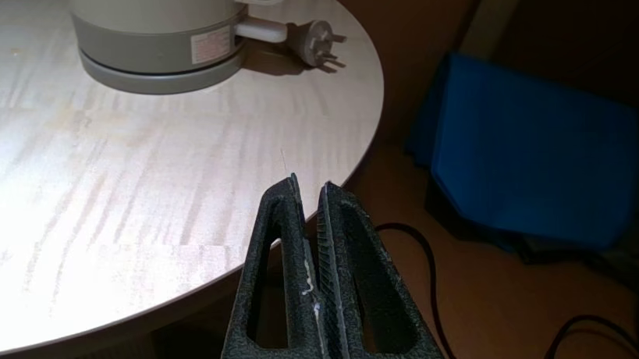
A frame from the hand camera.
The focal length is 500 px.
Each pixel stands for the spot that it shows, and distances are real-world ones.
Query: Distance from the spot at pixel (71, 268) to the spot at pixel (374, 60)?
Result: about 27.0 centimeters
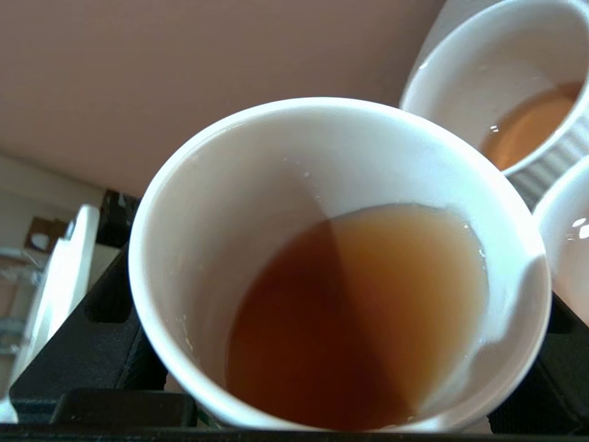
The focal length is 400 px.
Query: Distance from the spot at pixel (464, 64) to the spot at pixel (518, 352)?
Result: about 19.5 centimeters
